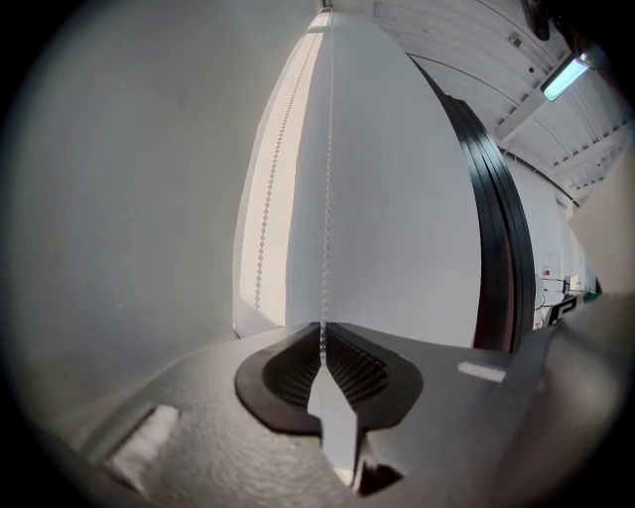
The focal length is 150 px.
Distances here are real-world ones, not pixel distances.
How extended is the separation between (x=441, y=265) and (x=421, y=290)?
1.31 inches

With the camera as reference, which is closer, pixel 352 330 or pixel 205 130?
pixel 352 330

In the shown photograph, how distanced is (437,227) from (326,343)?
0.500 ft

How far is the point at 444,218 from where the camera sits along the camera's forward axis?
5.07 inches

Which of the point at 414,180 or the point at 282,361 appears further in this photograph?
the point at 414,180

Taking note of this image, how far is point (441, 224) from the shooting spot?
5.10 inches

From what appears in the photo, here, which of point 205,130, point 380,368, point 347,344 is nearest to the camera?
point 380,368

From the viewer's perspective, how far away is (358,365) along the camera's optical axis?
69mm

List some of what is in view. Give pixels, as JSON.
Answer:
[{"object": "white bead chain", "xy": [327, 199]}, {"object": "white side wall", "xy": [407, 199]}]

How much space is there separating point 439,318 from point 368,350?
116mm

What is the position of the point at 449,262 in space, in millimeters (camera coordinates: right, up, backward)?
(137, -11, -126)

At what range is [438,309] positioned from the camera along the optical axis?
12.5 centimetres

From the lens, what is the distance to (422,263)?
0.132 metres

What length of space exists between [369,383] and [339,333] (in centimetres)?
3.4

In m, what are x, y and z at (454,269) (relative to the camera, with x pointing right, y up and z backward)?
(0.143, -0.018, -0.123)

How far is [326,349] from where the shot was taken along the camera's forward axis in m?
0.097

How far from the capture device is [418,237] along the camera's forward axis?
135 mm

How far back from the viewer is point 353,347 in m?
0.074
